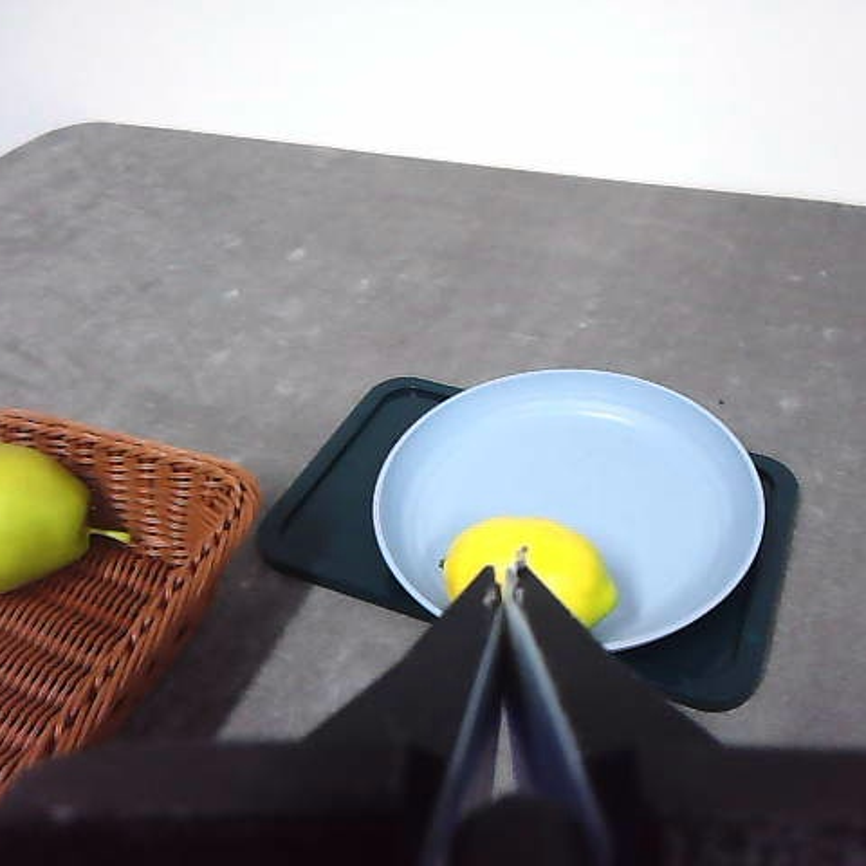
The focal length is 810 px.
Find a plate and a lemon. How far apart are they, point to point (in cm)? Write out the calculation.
Plate: pixel (601, 451), depth: about 46.3 cm
Lemon: pixel (565, 560), depth: about 34.9 cm
Difference across the image: about 5.2 cm
Depth difference = 46.3 - 34.9 = 11.4 cm
Distance = sqrt(difference across the image^2 + depth difference^2) = sqrt(5.2^2 + 11.4^2) = 12.5 cm
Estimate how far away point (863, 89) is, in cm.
62.8
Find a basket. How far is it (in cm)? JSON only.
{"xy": [31, 672], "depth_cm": 38.4}
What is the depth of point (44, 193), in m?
0.803
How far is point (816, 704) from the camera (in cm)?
35.8
